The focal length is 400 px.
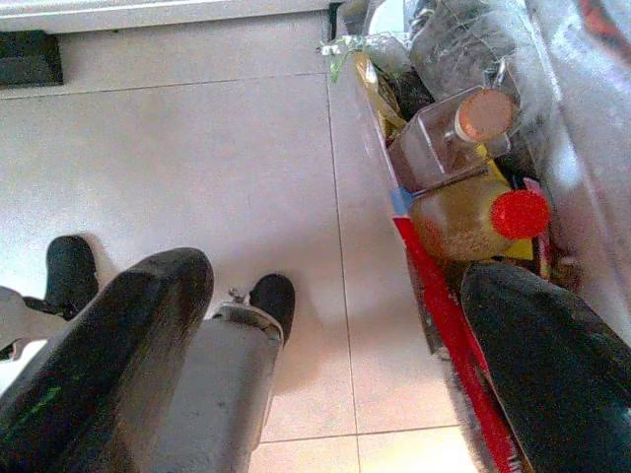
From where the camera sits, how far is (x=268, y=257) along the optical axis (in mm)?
655

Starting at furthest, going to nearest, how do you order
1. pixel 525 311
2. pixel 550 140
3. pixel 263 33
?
1. pixel 263 33
2. pixel 550 140
3. pixel 525 311

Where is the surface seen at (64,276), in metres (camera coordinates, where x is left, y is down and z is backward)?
(0.392, 0.070, -0.620)

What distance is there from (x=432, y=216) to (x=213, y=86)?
0.451 m

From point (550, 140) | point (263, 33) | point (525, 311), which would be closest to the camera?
point (525, 311)

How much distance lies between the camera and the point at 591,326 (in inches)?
2.64

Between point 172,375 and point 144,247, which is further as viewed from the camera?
point 144,247

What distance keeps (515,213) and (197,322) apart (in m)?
0.249

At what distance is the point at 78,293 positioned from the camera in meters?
0.619

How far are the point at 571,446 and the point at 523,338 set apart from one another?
1.9 cm

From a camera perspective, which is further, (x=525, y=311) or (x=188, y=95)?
(x=188, y=95)

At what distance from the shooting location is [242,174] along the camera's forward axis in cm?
64.0

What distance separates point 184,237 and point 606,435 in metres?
0.643

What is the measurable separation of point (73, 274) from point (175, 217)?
0.179 m

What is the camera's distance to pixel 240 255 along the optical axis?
653 millimetres

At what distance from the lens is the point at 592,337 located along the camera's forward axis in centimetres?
6.5

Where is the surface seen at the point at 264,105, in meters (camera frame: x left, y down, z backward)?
(0.081, -0.199, -0.632)

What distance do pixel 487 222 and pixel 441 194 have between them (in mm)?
46

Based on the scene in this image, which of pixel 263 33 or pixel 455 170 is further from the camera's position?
pixel 263 33

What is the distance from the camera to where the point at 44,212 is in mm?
646

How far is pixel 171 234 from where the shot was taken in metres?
0.648

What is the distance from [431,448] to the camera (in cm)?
68.2

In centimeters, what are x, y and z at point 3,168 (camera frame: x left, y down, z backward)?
(49.6, -10.1, -63.3)
